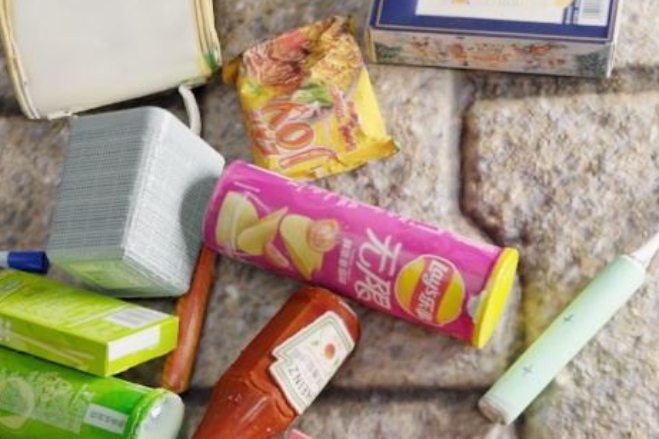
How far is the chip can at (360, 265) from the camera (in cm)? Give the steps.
Opposite edges: (213, 194), (507, 299)
Real size across the view ~ 21.8 cm
Apparent size = sqrt((507 - 213)**2 + (299 - 194)**2) = 312 px
Focal length ~ 1310 px
Distance = focal length * real size / apparent size = 1310 * 21.8 / 312 = 91.5 cm
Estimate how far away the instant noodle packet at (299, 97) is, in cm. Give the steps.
Opposite edges: (285, 32), (336, 174)
Real size across the view ~ 11.3 cm
Apparent size = sqrt((336 - 285)**2 + (174 - 32)**2) = 151 px
Distance = focal length * real size / apparent size = 1310 * 11.3 / 151 = 98.0 cm
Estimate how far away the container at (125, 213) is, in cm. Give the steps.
Opposite edges: (139, 106), (139, 297)
Real size across the view ~ 13.7 cm
Apparent size = 297 - 106 = 191 px
Distance = focal length * real size / apparent size = 1310 * 13.7 / 191 = 94.0 cm
